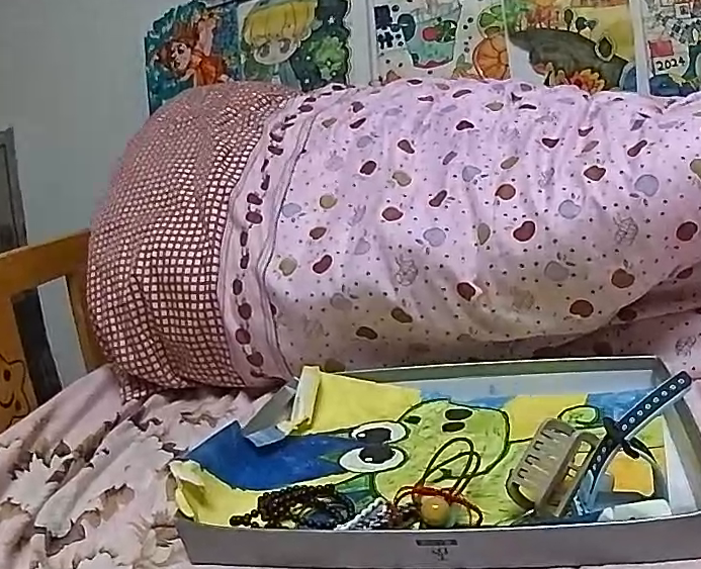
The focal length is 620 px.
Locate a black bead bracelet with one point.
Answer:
(296,503)

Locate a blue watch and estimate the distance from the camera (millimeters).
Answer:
(640, 416), 301 millimeters

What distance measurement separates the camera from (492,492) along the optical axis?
402 millimetres

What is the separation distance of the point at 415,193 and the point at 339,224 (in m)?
0.08

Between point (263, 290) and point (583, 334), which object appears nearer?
point (583, 334)

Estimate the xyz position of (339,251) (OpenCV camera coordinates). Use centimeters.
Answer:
(-1.1, -3.1, 58.4)

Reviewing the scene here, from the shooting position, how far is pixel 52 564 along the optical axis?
1.297ft

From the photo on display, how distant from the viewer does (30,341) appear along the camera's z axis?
167.6 centimetres

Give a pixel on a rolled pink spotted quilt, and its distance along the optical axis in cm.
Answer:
[514, 228], 51.4 cm

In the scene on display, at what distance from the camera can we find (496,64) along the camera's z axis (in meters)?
1.20

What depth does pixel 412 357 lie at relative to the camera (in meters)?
0.59

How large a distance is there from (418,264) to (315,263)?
0.336 ft

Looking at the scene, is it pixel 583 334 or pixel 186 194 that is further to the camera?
pixel 186 194

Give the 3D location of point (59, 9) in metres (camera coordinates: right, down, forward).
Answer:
(-0.808, -0.757, 1.421)

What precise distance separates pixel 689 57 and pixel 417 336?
0.97 metres

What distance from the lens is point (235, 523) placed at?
376 millimetres

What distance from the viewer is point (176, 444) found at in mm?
594

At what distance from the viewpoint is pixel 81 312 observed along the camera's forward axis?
2.820 ft

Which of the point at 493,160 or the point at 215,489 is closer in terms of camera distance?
the point at 215,489

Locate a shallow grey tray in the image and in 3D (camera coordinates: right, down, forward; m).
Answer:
(452, 547), at (0.054, 0.146, 0.322)

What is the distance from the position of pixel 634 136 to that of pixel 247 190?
0.40 metres

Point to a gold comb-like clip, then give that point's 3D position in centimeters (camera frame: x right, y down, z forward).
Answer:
(553,471), at (11.8, 10.9, 33.7)
